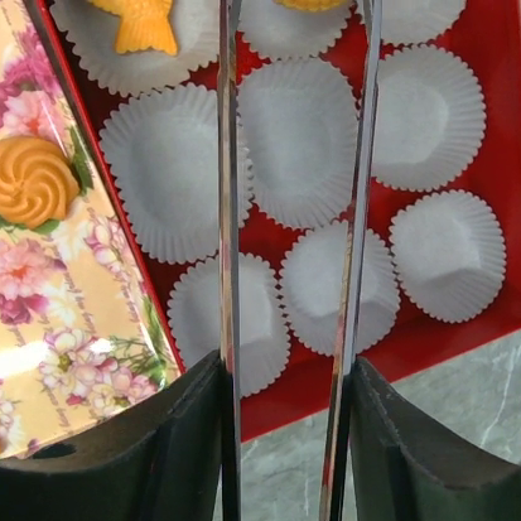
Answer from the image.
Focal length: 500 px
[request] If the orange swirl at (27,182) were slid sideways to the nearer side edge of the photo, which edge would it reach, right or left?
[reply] left
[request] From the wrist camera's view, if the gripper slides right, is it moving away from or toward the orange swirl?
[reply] away from
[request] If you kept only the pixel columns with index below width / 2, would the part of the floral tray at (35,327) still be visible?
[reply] yes
